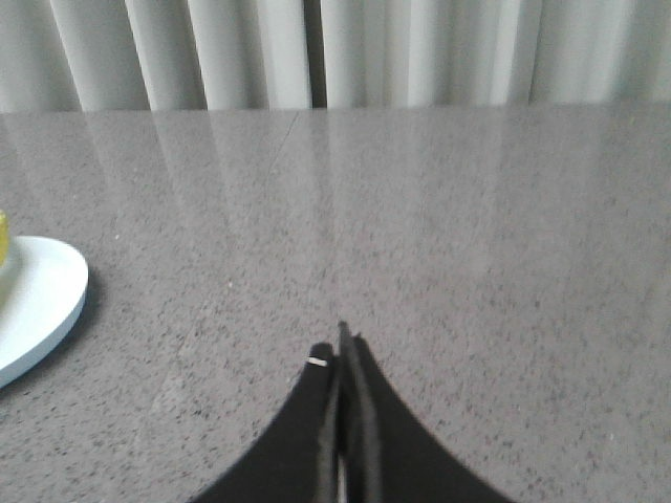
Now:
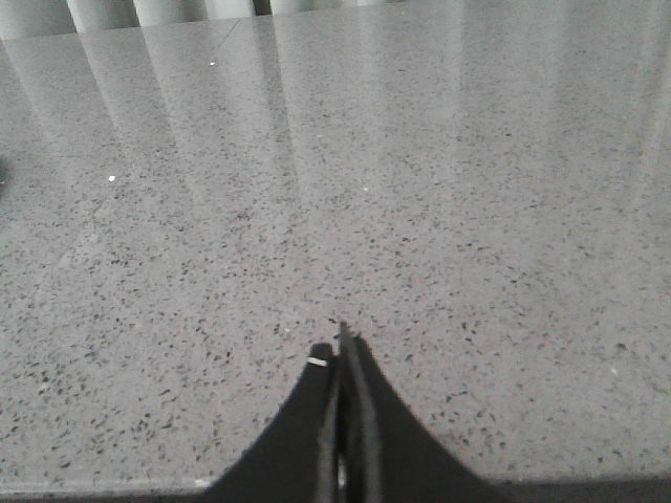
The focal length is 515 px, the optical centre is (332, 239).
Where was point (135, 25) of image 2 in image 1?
[203, 108]
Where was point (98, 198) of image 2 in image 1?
[180, 333]
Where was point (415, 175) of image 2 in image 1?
[453, 343]
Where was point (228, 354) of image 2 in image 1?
out of view
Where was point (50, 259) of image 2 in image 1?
[144, 401]
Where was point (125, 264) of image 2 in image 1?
[206, 417]
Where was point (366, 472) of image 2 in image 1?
on the gripper
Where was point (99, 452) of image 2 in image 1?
out of view
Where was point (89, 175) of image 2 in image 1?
[172, 303]
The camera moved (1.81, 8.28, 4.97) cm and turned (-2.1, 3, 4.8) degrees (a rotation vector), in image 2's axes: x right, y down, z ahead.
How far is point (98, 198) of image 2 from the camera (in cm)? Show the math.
Match in image 1: (180, 333)
Lens distortion: small
With the camera's turn undone = (180, 333) rotated by (2.1, -3, -4.8) degrees = (159, 329)
Shift in y = 329 - 198 = 131 px
Pixels from centre = 329 - 239 = 90 px
Depth = (focal length * move down - pixels from centre * move ahead) / shift = (515 * 8.28 - 90 * 4.97) / 131 = (4264.2 - 447.3) / 131 = 3816.9 / 131 = 29.1 cm
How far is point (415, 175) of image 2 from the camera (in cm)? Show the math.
Match in image 1: (453, 343)
Lens distortion: small
With the camera's turn undone = (453, 343) rotated by (2.1, -3, -4.8) degrees = (432, 313)
Shift in y = 313 - 175 = 138 px
Pixels from centre = 313 - 239 = 74 px
Depth = (focal length * move down - pixels from centre * move ahead) / shift = (515 * 8.28 - 74 * 4.97) / 138 = (4264.2 - 367.78) / 138 = 3896.42 / 138 = 28.2 cm
